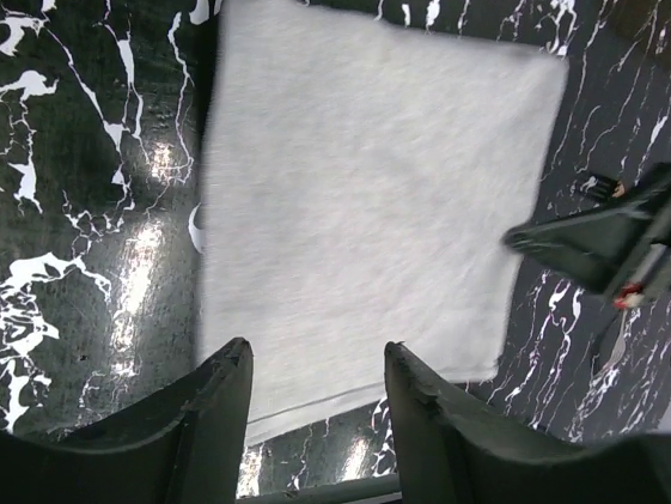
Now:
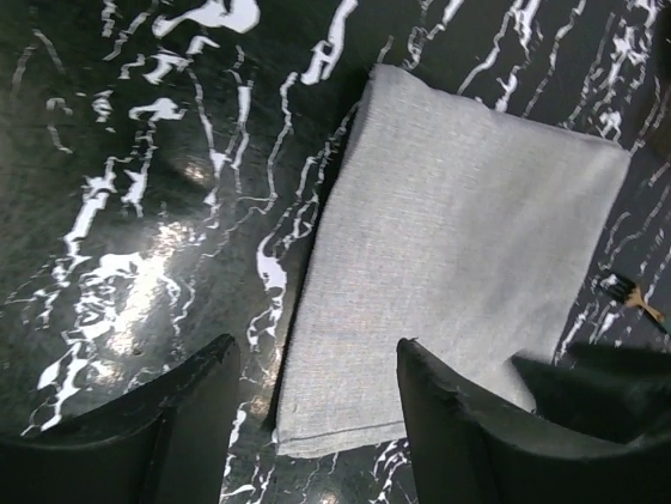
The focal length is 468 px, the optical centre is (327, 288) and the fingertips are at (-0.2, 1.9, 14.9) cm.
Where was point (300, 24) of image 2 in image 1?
out of view
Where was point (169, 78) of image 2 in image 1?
[27, 46]
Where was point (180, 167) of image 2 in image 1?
[71, 148]
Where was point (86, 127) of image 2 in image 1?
out of view
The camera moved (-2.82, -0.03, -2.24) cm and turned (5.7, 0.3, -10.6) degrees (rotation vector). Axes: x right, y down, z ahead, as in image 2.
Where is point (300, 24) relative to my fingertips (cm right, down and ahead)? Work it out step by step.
Same point in image 1: out of view, so can't triangulate
Estimated depth: about 23.1 cm
Right of the camera = (x - centre x) * depth / focal length = (300 - 327) * 23.1 / 468 = -1.3 cm
Down from the camera = (y - centre y) * depth / focal length = (24 - 288) * 23.1 / 468 = -13.0 cm
Offset = (right, down, depth) - fingertips = (-1.3, -13.0, 23.1) - (-0.2, 1.9, 14.9) = (-1.1, -14.9, 8.2) cm
Between the fingers? no
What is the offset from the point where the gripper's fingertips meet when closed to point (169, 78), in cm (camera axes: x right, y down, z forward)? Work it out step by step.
Same point in image 1: (27, 46)
Lens distortion: small
Without the rotation = (27, 46) rotated by (-5.7, -0.3, 10.6) degrees = (82, 54)
Disparity in x = 82 - 169 = -87 px
Pixels from centre = 82 - 327 = -245 px
Depth = (focal length * move right - pixels from centre * move ahead) / disparity = (468 * (-2.82) - (-245) * (-2.24)) / (-87) = (-1319.76 - 548.8) / (-87) = -1868.56 / (-87) = 21.5 cm
Right of the camera = (x - centre x) * depth / focal length = (169 - 327) * 21.5 / 468 = -7.3 cm
Down from the camera = (y - centre y) * depth / focal length = (78 - 288) * 21.5 / 468 = -9.6 cm
Offset = (right, down, depth) - fingertips = (-7.3, -9.6, 21.5) - (-0.2, 1.9, 14.9) = (-7.1, -11.5, 6.6) cm
Between the fingers? no
